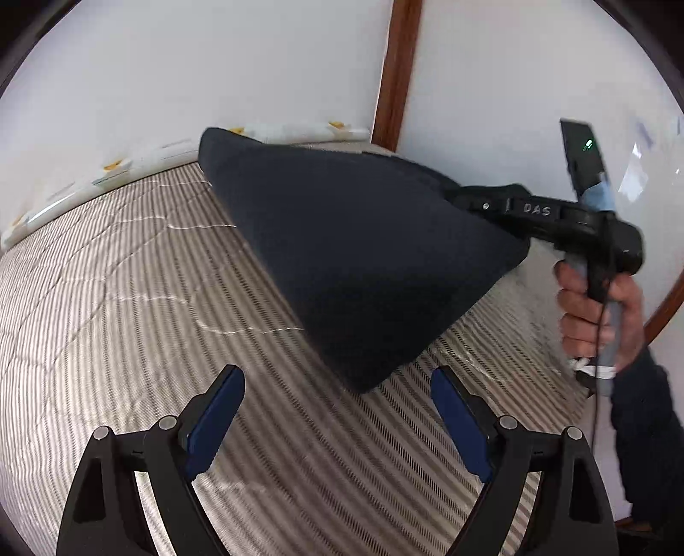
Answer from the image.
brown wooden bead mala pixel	not in the image
range to the striped bed at pixel (128, 325)	14.8 centimeters
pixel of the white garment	no white garment in this image
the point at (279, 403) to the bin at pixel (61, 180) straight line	not visible
